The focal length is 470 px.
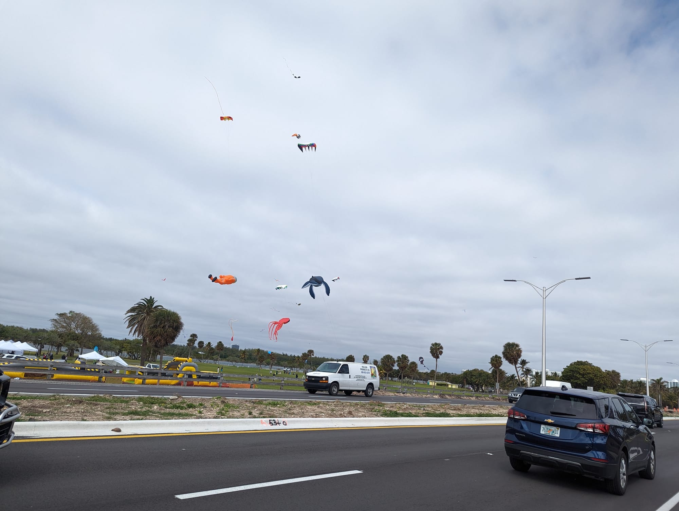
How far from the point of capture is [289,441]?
36.1 ft

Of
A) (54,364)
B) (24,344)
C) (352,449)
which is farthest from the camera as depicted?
(24,344)

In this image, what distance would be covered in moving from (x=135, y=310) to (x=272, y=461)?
189 feet

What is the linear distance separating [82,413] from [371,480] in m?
7.53

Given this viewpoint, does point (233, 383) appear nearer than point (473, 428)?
No

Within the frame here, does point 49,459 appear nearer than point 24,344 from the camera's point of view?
Yes

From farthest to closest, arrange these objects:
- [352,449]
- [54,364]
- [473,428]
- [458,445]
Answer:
[54,364], [473,428], [458,445], [352,449]

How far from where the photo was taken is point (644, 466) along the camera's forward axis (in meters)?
10.0

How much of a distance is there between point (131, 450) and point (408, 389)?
4129cm

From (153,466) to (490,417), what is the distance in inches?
784

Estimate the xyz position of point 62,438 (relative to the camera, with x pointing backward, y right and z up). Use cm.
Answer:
(-862, -508, -336)

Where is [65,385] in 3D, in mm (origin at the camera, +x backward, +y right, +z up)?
(-22781, -13255, -6303)

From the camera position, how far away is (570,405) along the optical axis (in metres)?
8.77

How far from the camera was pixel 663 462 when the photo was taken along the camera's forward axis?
13.8 m

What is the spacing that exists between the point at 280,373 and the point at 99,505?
71853 mm

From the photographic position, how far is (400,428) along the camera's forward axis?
53.2 ft

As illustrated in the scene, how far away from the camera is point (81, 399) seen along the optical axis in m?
13.8

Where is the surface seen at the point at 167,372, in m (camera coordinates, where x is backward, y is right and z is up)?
(-30.64, -11.22, -7.64)

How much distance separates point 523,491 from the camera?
26.5ft

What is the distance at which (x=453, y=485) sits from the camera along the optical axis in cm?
807

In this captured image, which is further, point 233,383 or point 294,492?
point 233,383

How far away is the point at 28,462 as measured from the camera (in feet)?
22.6

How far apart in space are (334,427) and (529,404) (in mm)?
6903
